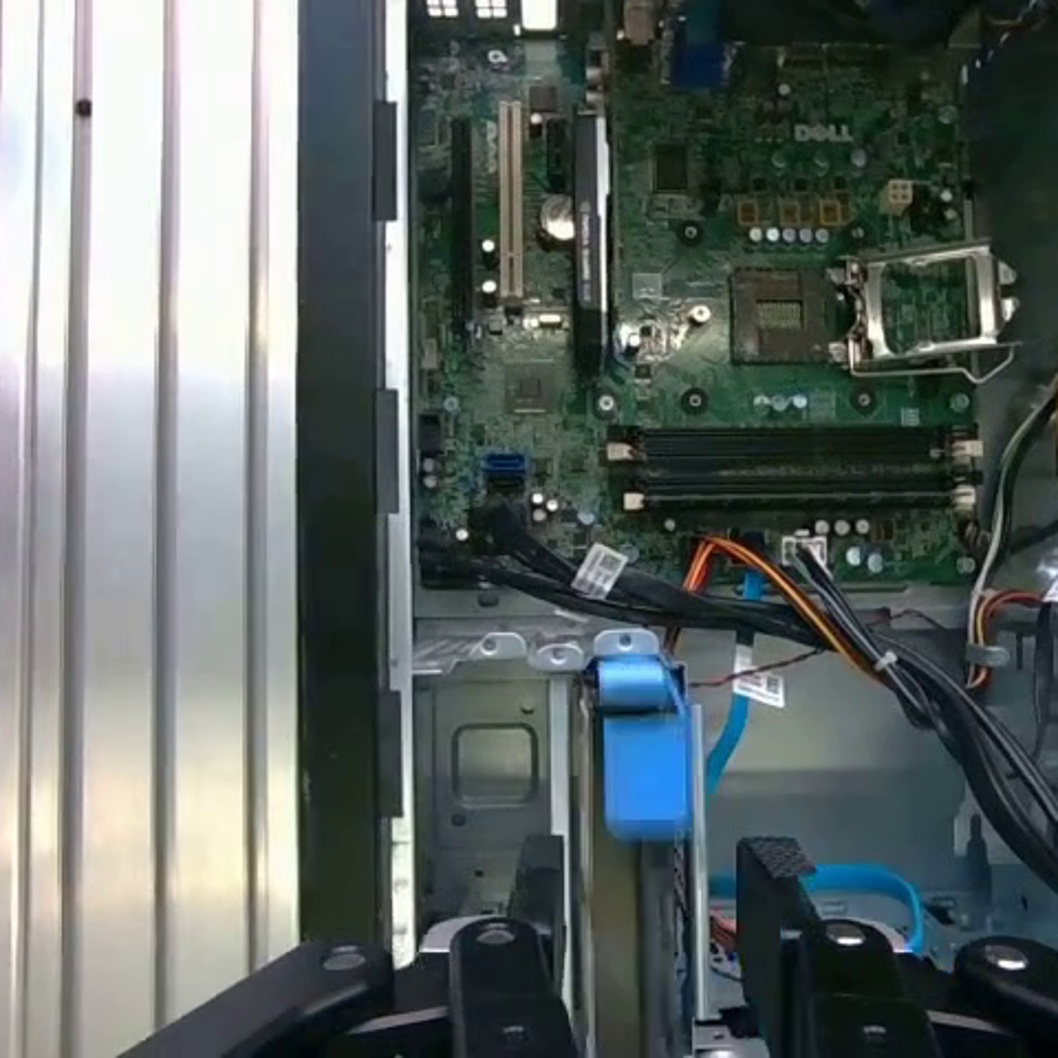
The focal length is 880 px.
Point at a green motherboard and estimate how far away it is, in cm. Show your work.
Location: (816, 155)
Edges: (691, 89), (695, 532)
Span in pixels = √((695 - 691)² + (532 - 89)²) = 443 px
True span ≈ 19.9 cm
Distance from the camera = focal length · true span / span in pixels = 880 · 19.9 / 443 = 39.5 cm
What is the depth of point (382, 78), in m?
0.225
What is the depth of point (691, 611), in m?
0.316
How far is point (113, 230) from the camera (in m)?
0.390
